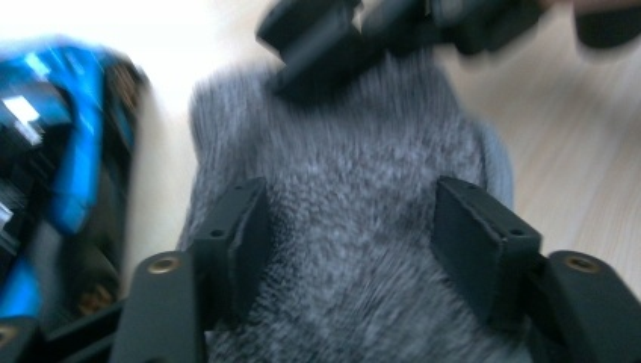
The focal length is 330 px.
The distance from the camera to the cloth located at (x=348, y=188) comes out to 9.8 centimeters.
When the blue toy car located at (x=53, y=152) and pixel (x=508, y=136) are compared by camera distance, the farther is pixel (x=508, y=136).
Between the cloth located at (x=348, y=188) and the blue toy car located at (x=53, y=152), the distance is 9.7 centimeters.
Along the camera's viewing axis, pixel (x=256, y=335) is 7.8 centimeters out.
